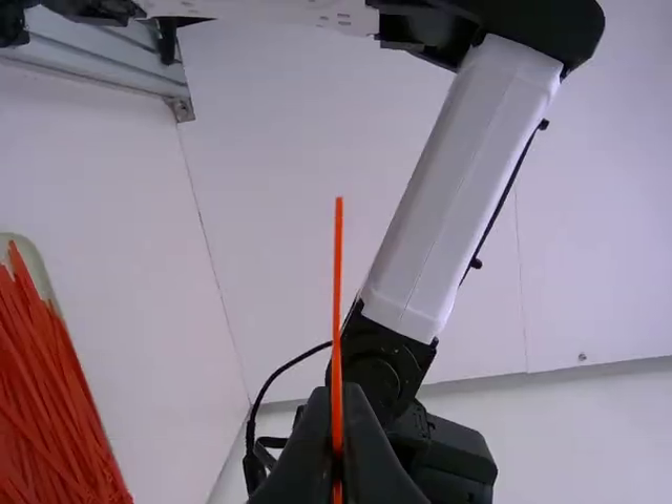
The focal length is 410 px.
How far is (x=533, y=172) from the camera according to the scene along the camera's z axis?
75.3 centimetres

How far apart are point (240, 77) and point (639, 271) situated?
0.838 m

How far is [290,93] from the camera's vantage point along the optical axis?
2.438 feet

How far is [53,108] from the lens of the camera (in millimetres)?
460

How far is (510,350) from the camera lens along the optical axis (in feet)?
2.792

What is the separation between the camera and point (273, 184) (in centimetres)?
78.7

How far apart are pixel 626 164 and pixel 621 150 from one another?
27 millimetres

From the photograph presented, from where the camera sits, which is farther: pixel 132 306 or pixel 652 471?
pixel 652 471

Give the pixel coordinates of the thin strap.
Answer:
(338, 293)

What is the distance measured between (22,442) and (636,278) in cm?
96.9

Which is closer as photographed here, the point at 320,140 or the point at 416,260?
the point at 416,260

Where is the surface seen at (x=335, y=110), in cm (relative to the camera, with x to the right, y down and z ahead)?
(-0.3, -26.5, 74.6)

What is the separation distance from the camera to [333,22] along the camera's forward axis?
0.277 meters

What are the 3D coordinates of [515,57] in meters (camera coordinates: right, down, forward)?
(0.098, -0.111, 0.226)

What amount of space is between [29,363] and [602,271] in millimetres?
904

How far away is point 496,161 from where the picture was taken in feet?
0.784

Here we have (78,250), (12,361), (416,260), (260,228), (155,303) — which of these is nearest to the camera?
(416,260)

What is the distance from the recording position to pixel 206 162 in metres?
0.782
